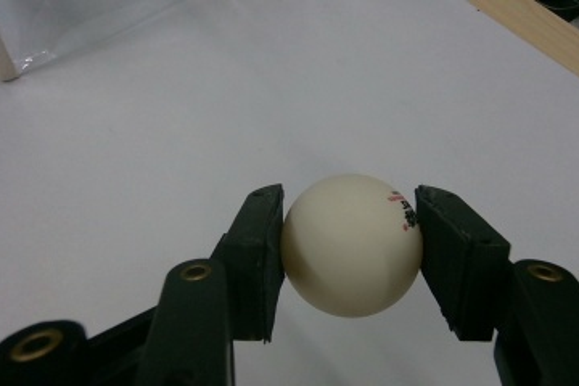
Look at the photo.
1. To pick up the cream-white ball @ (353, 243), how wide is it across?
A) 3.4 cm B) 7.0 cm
A
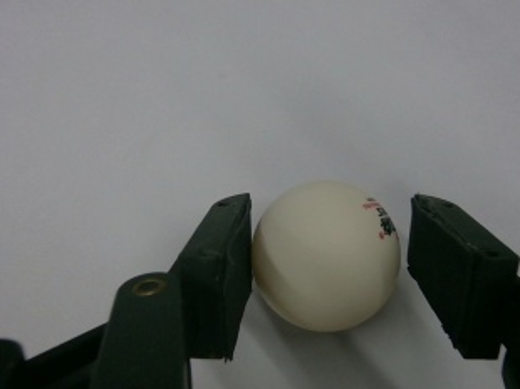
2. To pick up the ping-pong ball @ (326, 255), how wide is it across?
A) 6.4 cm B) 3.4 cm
B
